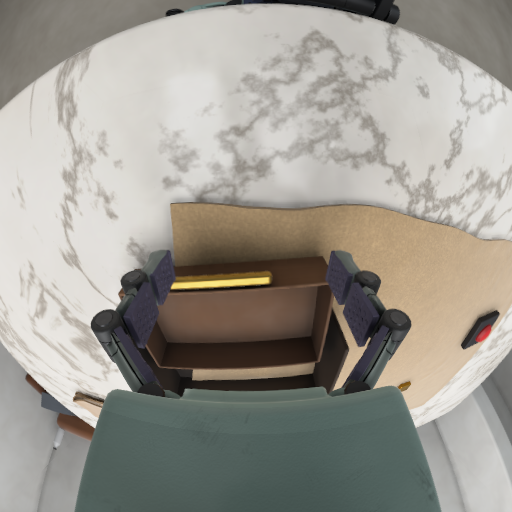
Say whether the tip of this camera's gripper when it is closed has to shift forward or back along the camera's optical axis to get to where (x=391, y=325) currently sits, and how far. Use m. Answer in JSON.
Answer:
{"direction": "back", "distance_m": 0.059}

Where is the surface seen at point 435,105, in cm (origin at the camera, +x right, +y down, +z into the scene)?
(16.9, -14.2, 13.2)

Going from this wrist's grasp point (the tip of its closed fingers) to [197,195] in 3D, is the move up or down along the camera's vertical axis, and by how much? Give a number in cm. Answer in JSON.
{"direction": "up", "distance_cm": 5.6}

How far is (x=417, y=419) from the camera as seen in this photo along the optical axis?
0.669m

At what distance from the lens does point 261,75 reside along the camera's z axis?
131mm

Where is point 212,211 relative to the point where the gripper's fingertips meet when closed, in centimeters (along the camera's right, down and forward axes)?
(-3.2, -4.3, 3.9)

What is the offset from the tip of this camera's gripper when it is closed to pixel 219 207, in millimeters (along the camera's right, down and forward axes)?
(-26, -46, 37)

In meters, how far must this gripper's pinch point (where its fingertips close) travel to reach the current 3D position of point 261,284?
0.028

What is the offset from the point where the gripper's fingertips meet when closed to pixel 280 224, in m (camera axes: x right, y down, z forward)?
(0.023, -0.033, 0.046)

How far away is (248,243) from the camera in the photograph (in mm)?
195

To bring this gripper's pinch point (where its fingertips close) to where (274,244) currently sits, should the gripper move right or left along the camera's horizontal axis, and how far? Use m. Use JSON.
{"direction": "right", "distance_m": 0.019}

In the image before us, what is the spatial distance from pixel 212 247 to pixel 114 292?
13.8 centimetres

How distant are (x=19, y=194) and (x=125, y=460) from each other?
305 mm

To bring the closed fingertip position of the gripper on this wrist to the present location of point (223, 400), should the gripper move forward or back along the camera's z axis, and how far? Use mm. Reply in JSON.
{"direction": "back", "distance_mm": 92}

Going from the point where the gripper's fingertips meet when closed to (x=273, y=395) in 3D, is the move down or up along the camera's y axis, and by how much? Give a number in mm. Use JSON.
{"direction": "down", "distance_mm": 28}

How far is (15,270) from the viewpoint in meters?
0.206

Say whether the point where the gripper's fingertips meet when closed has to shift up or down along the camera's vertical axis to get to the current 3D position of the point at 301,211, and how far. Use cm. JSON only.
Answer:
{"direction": "up", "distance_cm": 4.3}

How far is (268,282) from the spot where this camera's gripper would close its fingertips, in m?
0.028

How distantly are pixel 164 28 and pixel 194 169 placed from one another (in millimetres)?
129

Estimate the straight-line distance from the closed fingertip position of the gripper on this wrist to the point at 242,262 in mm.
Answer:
59
